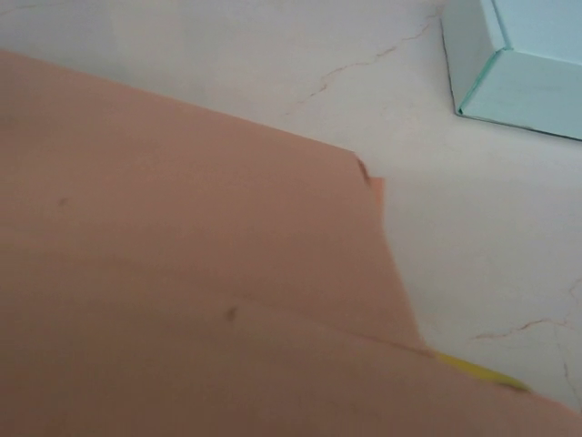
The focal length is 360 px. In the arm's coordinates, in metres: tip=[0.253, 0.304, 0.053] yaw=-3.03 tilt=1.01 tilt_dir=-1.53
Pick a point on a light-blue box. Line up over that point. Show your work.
Light-blue box: pixel (514, 50)
Going straight down, the gripper lands at: (280, 369)
Offset right in the picture ≈ 0.106 m
Offset up in the picture ≈ 0.138 m
Picture right, in the arm's axes = (cos(yaw), sin(yaw)) = (cos(-3.03), sin(-3.03)) = (-0.994, -0.111)
Picture up, in the arm's axes = (-sin(yaw), cos(yaw)) = (0.111, -0.994)
Move = offset right × picture right + offset up × picture up = 0.106 × (-0.994, -0.111) + 0.138 × (0.111, -0.994) = (-0.090, -0.149) m
Target = tip + move = (0.253, 0.304) + (-0.090, -0.149) = (0.163, 0.155) m
Distance to move = √((-0.090)² + (-0.149)²) = 0.174 m
Lined up before the move (within 0.02 m)? 0.174 ≥ 0.02, so no
